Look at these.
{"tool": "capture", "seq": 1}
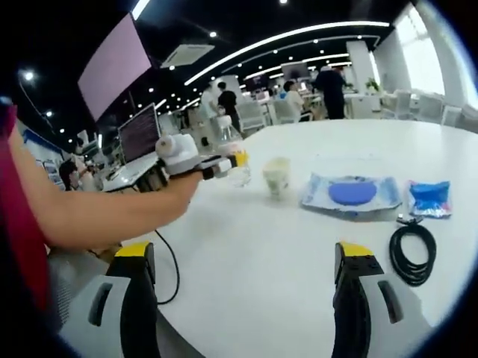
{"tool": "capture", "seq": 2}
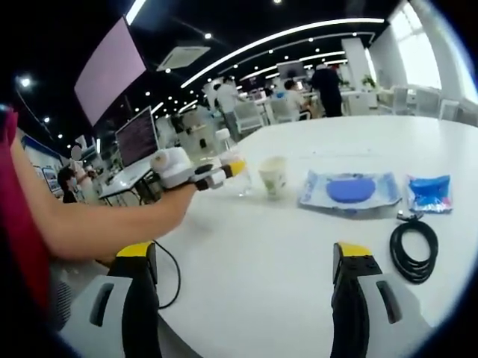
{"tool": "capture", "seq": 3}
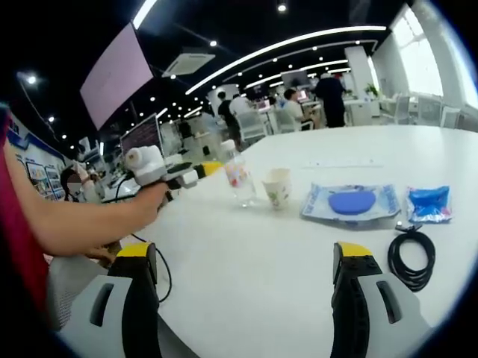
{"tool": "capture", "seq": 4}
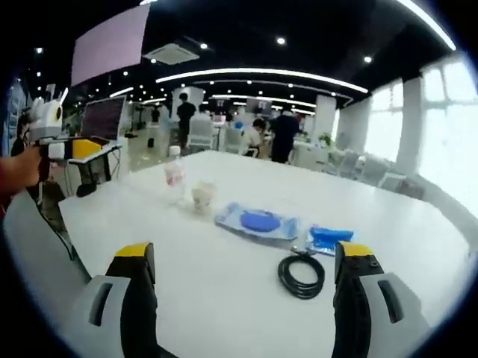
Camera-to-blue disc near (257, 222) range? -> That's 15.8in.
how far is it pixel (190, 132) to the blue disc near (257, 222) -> Looks like 112.0in.
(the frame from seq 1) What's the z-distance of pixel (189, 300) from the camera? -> Approximately 7.2in.
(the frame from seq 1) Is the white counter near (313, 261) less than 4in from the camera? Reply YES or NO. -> NO.
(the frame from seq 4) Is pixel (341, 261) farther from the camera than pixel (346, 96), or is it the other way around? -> Pixel (346, 96) is further.
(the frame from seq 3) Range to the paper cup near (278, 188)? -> Approximately 13.1in.
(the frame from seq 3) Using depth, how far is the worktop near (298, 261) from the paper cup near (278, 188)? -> Estimated: 6.3in.
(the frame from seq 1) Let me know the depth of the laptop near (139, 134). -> Approximately 25.3in.
